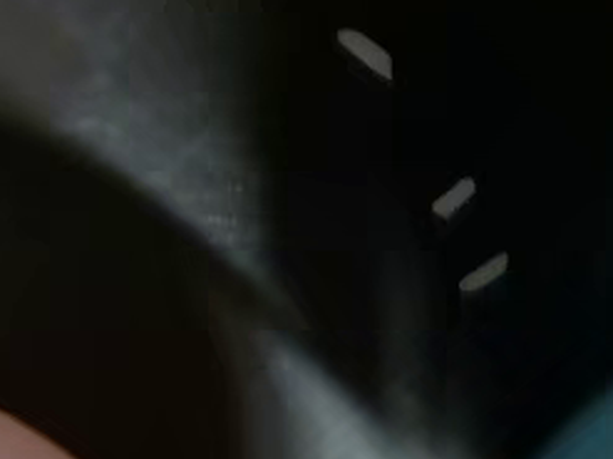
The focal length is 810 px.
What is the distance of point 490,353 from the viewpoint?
0.317ft

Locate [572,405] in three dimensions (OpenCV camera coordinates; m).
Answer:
(0.034, 0.022, 0.097)

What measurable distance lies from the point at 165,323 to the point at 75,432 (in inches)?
0.89

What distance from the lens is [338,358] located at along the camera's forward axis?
0.101 m

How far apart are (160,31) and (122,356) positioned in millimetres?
41

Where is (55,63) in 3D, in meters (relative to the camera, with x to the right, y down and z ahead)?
(-0.026, -0.018, 0.094)

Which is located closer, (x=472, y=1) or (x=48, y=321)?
(x=472, y=1)

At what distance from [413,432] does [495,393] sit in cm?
1.2

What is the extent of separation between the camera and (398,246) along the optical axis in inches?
3.69

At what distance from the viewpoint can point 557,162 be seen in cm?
8.6

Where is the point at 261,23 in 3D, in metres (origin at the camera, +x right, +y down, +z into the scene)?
(-0.004, -0.021, 0.088)

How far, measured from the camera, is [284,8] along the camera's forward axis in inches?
3.41

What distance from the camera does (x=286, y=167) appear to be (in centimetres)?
9.3

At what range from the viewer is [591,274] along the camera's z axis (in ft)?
0.296

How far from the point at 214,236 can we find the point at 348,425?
30 millimetres

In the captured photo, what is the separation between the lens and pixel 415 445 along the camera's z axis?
10.4cm

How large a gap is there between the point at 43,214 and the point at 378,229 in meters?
0.040

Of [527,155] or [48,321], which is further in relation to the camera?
[48,321]

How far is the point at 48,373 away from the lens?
4.33 inches

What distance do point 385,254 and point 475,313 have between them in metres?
0.013
